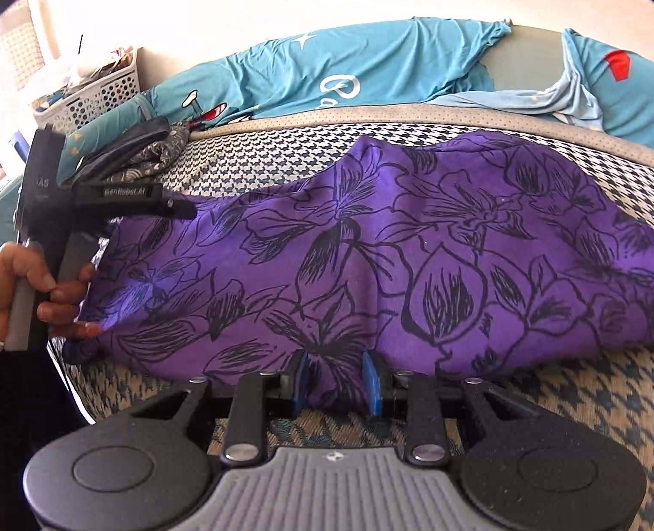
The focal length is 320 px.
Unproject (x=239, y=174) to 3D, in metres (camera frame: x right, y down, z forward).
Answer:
(-0.125, -0.132, 0.429)

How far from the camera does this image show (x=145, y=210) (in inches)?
8.74

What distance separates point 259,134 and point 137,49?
2.225 feet

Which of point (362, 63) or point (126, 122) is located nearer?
point (362, 63)

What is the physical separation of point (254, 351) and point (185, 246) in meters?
0.171

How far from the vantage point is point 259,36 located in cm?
57.0

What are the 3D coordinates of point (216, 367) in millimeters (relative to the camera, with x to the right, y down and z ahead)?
(-68, 62, 180)

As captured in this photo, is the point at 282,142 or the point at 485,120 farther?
the point at 282,142

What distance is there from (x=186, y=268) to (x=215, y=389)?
0.701ft

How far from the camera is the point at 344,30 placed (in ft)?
1.452

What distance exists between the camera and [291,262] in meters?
0.241

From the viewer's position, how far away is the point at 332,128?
0.478 metres

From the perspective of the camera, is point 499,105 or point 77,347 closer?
point 77,347

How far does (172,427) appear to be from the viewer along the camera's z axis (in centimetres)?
5.8

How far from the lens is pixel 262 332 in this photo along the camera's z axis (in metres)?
0.192

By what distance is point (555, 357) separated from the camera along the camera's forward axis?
114mm

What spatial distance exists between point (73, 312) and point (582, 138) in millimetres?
623
